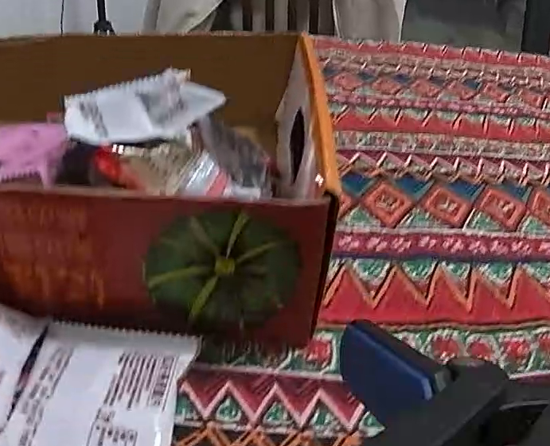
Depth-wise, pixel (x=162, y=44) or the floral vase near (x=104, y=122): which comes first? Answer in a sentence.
I can't see the floral vase here.
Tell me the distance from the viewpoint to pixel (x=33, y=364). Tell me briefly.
About 207 millimeters.
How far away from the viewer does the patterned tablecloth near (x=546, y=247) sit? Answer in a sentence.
It's roughly 307 millimeters from the lens.
